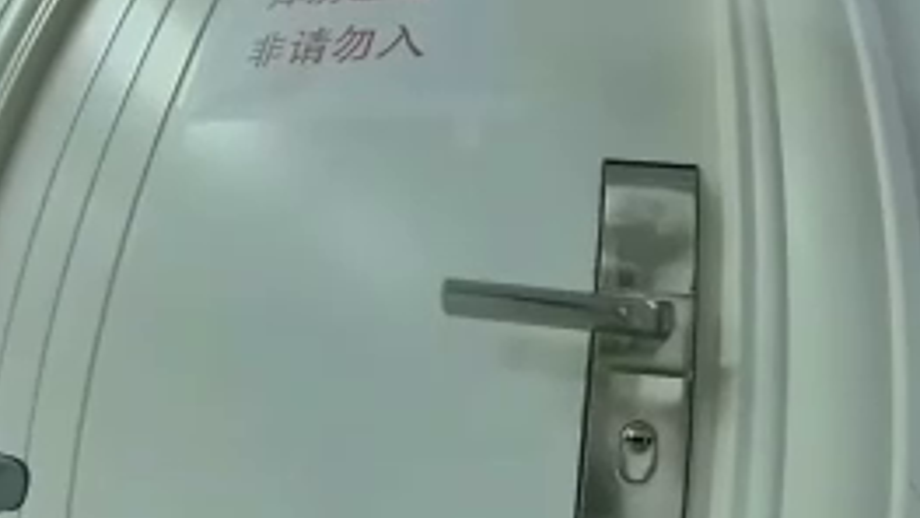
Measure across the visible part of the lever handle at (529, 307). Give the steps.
True span ≈ 13.3 cm
Opposite edges: (441, 299), (674, 322)
Span in the image = √((674 − 441)² + (322 − 299)²) = 234 px
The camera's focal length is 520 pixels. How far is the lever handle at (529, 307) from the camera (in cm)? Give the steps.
Distance from the camera = focal length × true span / span in the image = 520 × 13.3 / 234 = 29.6 cm
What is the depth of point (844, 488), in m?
0.270
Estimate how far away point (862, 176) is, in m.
0.311
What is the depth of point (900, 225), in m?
0.296
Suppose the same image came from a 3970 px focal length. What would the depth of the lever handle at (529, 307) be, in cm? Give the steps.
Distance from the camera = focal length × true span / span in the image = 3970 × 13.3 / 234 = 225.6 cm
